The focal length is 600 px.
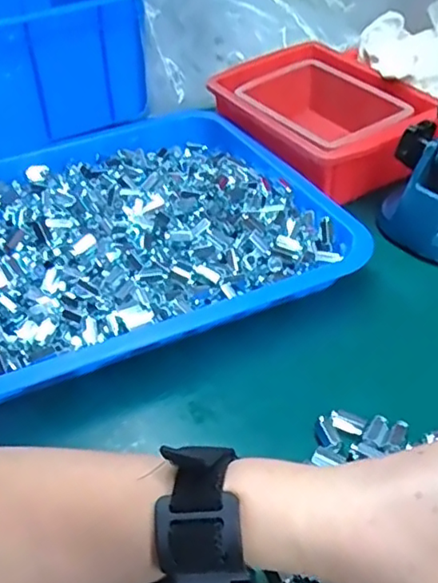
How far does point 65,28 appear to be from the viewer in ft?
2.031

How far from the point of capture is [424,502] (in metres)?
0.214

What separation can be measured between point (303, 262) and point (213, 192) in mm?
101

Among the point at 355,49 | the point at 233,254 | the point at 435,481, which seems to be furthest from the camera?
the point at 355,49

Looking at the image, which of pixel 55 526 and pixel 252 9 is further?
pixel 252 9

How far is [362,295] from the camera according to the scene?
46.4 centimetres

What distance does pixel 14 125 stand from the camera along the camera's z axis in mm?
686

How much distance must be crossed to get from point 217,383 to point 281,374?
4.5 centimetres

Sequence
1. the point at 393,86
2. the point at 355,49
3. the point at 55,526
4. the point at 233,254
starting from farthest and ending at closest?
the point at 355,49, the point at 393,86, the point at 233,254, the point at 55,526

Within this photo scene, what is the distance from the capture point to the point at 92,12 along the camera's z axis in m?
0.622

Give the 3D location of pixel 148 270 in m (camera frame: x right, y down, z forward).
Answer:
(-0.055, -0.015, 0.463)

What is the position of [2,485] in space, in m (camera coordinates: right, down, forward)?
(-0.101, 0.090, 0.265)

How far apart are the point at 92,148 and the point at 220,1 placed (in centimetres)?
25.8

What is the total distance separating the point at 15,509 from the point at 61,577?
39 mm

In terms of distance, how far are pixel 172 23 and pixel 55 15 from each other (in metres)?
0.239

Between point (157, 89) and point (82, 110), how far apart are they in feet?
0.280

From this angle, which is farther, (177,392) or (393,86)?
(393,86)

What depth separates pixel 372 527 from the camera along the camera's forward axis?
8.49 inches

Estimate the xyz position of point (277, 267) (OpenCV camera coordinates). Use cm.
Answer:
(4.4, -1.6, 46.8)

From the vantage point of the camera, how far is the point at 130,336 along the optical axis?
0.387 meters

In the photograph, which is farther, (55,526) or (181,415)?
(181,415)

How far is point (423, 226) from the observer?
49.0cm

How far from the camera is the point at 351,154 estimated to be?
1.690ft
